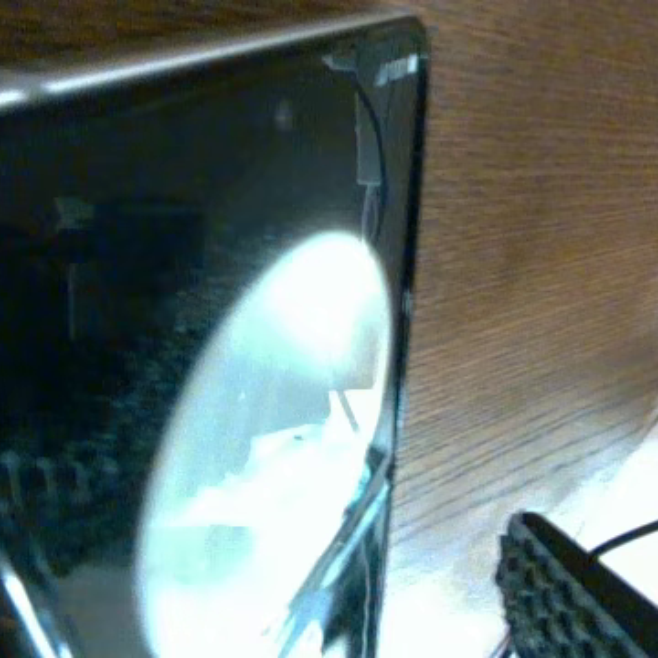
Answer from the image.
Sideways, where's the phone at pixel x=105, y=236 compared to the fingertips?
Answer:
Left 1 inch
